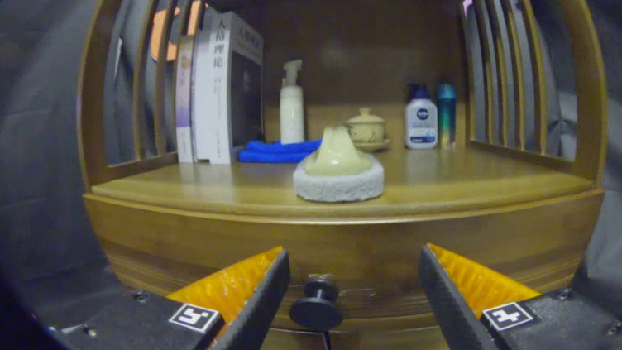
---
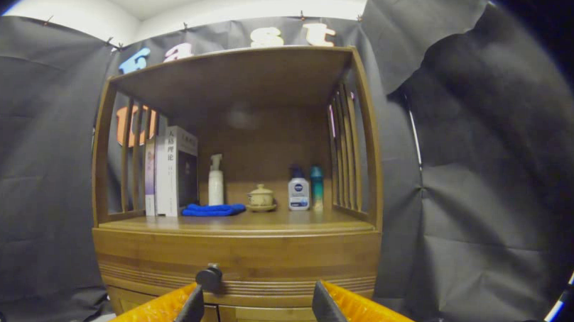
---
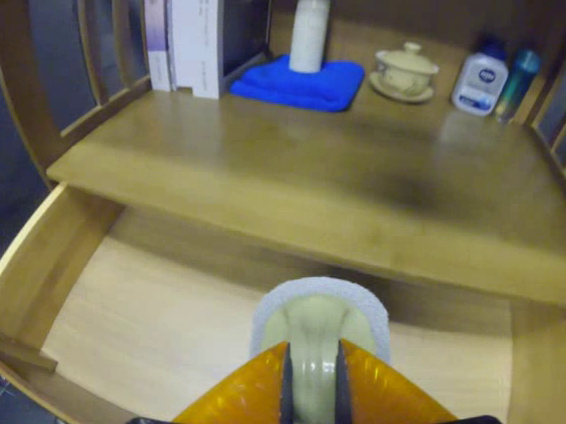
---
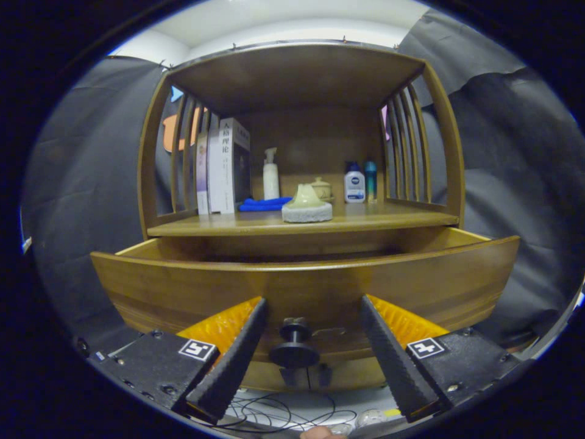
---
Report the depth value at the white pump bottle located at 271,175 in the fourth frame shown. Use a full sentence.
The white pump bottle located at 271,175 in the fourth frame shown appears at a camera distance of 0.546 meters.
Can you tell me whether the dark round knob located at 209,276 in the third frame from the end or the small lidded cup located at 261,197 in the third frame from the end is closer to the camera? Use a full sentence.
From the camera's viewpoint, the closer of the dark round knob located at 209,276 in the third frame from the end and the small lidded cup located at 261,197 in the third frame from the end is the dark round knob.
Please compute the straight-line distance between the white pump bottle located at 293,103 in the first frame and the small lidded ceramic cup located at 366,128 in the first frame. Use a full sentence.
A string stretched from the white pump bottle located at 293,103 in the first frame to the small lidded ceramic cup located at 366,128 in the first frame would measure 0.146 meters.
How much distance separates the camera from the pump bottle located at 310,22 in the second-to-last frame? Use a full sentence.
Seen from the camera, the pump bottle located at 310,22 in the second-to-last frame lies at a depth of 0.345 meters.
